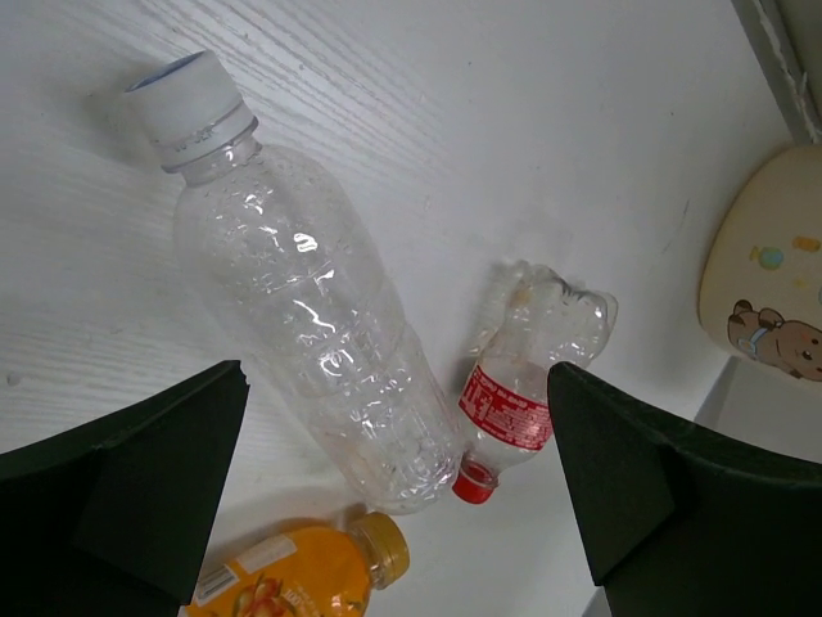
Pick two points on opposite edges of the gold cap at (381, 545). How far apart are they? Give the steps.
True span ≈ 3.9 cm
Endpoints: (366, 514), (398, 577)
Apparent span = √((398 − 366)² + (577 − 514)²) = 71 px
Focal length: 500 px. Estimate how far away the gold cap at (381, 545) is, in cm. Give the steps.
Distance from the camera = focal length × true span / apparent span = 500 × 3.9 / 71 = 27.5 cm
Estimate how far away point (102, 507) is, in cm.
8.3
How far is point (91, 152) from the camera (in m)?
0.163
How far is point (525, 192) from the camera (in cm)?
28.5
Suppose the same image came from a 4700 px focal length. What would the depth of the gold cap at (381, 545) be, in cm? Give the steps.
Distance from the camera = focal length × true span / apparent span = 4700 × 3.9 / 71 = 258.2 cm
